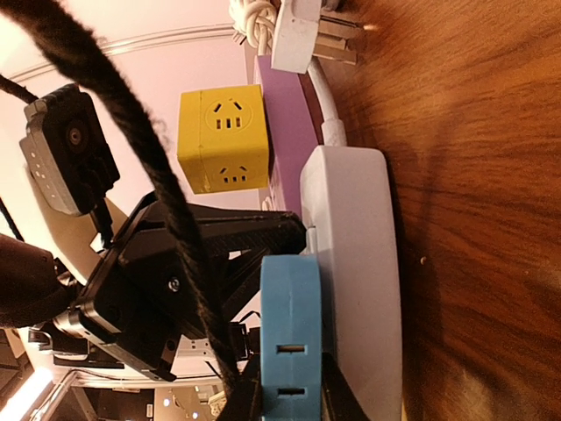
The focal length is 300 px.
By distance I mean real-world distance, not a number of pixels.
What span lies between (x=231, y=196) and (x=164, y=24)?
503 mm

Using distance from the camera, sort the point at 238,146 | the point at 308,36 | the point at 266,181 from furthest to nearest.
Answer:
the point at 266,181, the point at 238,146, the point at 308,36

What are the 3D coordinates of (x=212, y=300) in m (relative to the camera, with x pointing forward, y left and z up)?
(0.080, 0.020, -0.026)

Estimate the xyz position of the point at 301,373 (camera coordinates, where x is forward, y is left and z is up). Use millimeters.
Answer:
(71, -5, -44)

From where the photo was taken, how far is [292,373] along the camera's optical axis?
0.071 m

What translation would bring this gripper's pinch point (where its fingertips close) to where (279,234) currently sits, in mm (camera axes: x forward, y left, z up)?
(29, 4, 44)

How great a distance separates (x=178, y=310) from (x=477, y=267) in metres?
0.128

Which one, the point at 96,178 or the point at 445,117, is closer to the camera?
the point at 445,117

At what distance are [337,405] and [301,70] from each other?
0.120 meters

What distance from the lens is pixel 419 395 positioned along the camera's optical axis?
0.310ft

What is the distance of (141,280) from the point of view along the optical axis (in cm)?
12.1

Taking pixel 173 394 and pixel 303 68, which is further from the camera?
pixel 173 394

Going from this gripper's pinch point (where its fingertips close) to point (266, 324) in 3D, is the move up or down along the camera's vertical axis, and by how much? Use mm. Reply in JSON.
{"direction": "up", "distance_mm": 24}

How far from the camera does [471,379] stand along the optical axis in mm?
67

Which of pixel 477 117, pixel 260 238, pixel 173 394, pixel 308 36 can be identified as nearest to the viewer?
pixel 477 117

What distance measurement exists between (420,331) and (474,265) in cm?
4.1

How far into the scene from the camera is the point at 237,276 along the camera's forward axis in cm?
14.1

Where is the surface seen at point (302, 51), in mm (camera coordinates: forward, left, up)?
(105, -7, 61)

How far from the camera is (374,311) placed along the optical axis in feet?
0.293

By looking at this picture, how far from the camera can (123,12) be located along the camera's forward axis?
20.98 inches

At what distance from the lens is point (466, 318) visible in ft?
0.232

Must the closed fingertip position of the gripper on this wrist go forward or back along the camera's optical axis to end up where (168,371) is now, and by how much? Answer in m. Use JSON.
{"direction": "forward", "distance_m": 0.041}

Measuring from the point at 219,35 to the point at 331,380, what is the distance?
85.9cm

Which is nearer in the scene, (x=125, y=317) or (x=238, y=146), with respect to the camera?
(x=125, y=317)

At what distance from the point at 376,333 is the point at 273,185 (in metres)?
0.142

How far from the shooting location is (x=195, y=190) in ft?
0.705

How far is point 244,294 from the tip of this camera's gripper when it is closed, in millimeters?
50
